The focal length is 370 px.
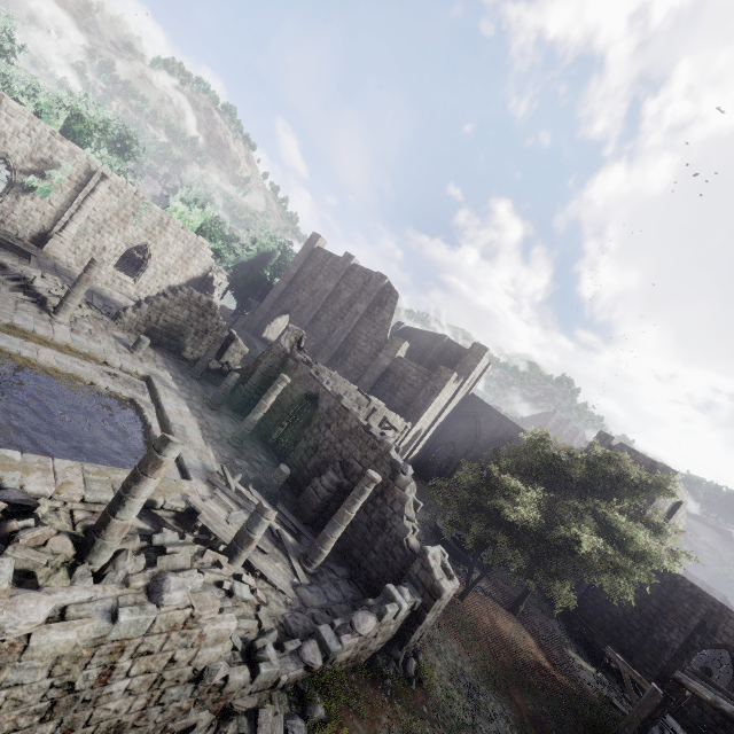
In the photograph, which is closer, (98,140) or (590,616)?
(590,616)

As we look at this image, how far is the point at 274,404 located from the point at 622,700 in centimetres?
2581

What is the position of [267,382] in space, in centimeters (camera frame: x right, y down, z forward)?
(-579, 90, 2142)

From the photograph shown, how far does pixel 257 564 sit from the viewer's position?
10.8 m

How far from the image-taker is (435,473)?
37438 millimetres

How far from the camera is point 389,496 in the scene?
14.5m

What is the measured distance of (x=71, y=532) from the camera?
8.13 m

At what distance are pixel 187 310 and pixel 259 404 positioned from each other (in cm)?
981

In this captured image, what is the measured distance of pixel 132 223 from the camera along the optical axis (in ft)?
88.2

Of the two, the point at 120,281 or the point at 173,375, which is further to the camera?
the point at 120,281

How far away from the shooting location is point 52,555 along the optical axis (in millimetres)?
6852

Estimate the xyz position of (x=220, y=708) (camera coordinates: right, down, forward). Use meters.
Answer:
(-2.89, 6.75, 7.27)

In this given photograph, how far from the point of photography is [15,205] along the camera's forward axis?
75.2ft

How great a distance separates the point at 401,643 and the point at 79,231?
30613 mm

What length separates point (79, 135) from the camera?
26016 mm

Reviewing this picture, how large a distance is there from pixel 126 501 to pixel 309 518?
906cm

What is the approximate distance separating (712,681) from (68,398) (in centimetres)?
2830

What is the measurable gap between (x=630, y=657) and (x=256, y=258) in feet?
167

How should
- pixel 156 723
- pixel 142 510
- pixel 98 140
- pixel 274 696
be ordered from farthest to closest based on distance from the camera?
pixel 98 140, pixel 142 510, pixel 274 696, pixel 156 723

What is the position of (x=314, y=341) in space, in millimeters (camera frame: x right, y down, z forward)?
(-4932, -2439, 34688)

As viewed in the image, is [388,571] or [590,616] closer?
[388,571]

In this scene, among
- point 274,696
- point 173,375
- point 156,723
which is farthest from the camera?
point 173,375

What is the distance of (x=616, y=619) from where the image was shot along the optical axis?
25.2 m
